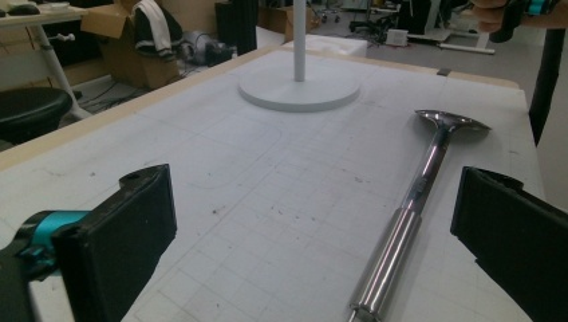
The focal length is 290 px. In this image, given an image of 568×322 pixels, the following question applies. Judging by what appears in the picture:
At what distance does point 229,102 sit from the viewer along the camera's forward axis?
460 mm

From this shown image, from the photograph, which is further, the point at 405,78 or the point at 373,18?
the point at 373,18

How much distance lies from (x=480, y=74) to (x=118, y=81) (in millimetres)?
2906

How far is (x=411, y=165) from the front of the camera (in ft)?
1.046

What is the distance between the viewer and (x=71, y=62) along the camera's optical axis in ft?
7.280

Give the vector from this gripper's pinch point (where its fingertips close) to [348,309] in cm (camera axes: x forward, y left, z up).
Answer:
(7.7, -3.3, -9.0)

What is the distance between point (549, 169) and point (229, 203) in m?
1.665

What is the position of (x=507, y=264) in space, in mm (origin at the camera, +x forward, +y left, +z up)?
(73, -56, -26)

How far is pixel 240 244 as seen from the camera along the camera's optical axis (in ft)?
0.767

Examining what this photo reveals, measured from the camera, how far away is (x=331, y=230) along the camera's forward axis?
246 millimetres

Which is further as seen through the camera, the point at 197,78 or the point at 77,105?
the point at 77,105

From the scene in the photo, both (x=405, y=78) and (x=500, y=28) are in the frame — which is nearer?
(x=500, y=28)

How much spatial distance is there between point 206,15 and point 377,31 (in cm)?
193.9

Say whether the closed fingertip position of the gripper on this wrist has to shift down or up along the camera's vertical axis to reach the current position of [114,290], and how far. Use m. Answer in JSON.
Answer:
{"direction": "down", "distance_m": 0.019}

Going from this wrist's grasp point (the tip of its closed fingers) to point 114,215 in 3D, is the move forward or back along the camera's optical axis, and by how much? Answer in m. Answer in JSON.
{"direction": "back", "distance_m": 0.052}

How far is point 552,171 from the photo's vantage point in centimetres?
133.0

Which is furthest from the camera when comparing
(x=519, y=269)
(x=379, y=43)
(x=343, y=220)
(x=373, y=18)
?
(x=373, y=18)

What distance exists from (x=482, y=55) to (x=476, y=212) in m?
3.395

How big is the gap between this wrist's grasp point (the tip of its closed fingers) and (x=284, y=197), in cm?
16.8

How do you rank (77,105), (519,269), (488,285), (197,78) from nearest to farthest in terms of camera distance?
1. (519,269)
2. (488,285)
3. (197,78)
4. (77,105)

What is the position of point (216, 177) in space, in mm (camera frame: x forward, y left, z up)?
(305, 71, -17)

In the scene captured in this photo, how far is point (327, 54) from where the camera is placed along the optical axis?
2.244 ft

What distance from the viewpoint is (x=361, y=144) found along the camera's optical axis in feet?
1.165

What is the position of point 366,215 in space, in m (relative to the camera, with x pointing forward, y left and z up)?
(0.259, -0.073, -0.048)

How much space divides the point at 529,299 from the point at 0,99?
1.393 meters

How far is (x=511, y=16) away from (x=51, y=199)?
0.495 m

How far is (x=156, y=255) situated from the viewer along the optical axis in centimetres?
7.8
